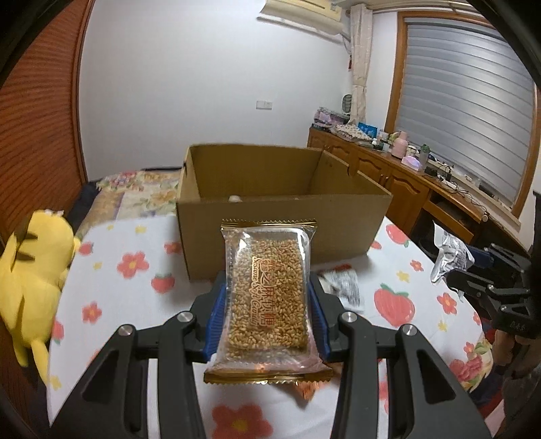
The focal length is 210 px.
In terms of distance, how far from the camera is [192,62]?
1359mm

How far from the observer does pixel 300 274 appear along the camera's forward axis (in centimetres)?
11.4

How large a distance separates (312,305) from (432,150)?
1.954m

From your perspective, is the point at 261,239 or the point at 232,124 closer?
the point at 261,239

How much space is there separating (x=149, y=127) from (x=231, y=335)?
207.1 centimetres

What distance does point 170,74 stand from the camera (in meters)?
1.348

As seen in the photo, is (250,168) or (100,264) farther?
(250,168)

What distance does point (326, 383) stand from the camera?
6.38 inches

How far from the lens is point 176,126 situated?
1670 mm

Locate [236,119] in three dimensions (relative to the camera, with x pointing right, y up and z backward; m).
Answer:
(-0.318, 1.039, -1.857)

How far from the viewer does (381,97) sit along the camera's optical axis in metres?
1.573

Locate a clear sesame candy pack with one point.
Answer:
(268, 297)

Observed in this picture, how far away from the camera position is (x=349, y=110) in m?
1.977

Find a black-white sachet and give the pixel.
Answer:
(345, 287)

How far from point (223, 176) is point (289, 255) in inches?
13.30

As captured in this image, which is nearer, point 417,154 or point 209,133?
point 417,154

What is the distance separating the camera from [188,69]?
4.556ft

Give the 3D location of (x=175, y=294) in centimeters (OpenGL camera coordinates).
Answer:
(-11.8, -8.9, -23.4)

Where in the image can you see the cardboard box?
(284, 209)

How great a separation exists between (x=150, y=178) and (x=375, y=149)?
1.741 meters
